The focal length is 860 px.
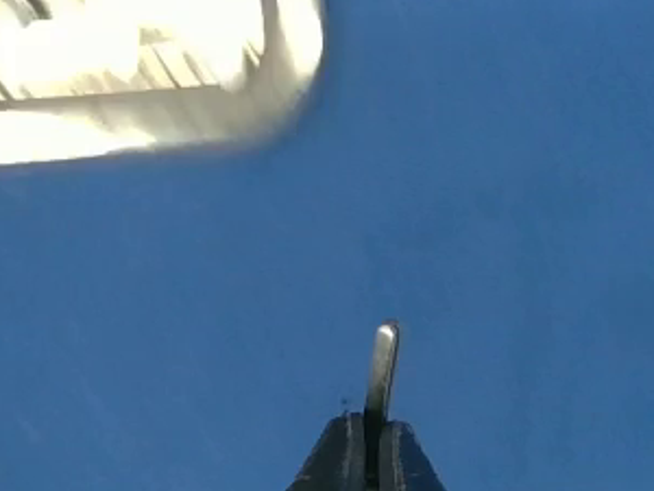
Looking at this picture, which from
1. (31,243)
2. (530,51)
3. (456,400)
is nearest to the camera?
(530,51)

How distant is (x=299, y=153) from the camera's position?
10.69 inches

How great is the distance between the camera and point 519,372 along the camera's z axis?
26.8 cm

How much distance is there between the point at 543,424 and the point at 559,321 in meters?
0.035

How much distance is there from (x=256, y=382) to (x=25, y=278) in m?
0.088

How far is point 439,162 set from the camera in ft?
0.860

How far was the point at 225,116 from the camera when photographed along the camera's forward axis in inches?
10.76

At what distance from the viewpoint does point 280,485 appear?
0.296 meters

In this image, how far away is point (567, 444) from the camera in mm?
269

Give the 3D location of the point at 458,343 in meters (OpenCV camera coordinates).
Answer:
(0.042, 0.032, 0.271)

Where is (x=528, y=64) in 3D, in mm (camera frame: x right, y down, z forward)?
(58, -52, 251)

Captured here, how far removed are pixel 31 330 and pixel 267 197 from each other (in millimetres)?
100

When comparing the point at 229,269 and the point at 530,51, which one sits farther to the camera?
the point at 229,269

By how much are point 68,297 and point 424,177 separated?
13.0cm

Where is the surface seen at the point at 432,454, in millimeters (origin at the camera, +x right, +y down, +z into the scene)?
(35, 70, 280)

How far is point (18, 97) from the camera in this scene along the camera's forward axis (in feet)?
0.945

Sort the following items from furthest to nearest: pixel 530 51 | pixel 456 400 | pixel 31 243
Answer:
pixel 31 243, pixel 456 400, pixel 530 51

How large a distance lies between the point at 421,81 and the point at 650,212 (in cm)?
7.8

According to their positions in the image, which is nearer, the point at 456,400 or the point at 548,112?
the point at 548,112

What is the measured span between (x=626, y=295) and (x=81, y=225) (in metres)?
0.178

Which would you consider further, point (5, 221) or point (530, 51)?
point (5, 221)

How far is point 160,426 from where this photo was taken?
0.302 metres

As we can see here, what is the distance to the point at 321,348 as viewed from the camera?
0.283 m
